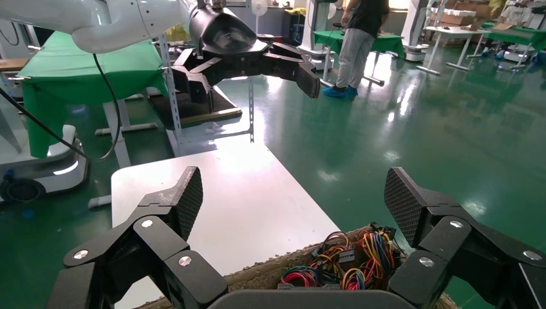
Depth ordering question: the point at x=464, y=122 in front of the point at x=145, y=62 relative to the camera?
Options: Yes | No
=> No
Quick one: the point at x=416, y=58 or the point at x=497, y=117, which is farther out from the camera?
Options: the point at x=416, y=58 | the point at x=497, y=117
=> the point at x=416, y=58
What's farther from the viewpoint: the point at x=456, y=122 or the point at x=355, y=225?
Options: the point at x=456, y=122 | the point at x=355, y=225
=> the point at x=456, y=122
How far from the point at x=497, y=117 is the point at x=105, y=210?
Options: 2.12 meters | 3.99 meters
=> 3.99 meters
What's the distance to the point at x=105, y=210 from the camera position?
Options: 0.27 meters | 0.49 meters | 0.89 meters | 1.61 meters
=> 1.61 meters
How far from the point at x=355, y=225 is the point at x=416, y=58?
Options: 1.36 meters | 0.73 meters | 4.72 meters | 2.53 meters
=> 4.72 meters
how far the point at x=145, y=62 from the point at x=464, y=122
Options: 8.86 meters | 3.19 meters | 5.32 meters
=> 3.19 meters
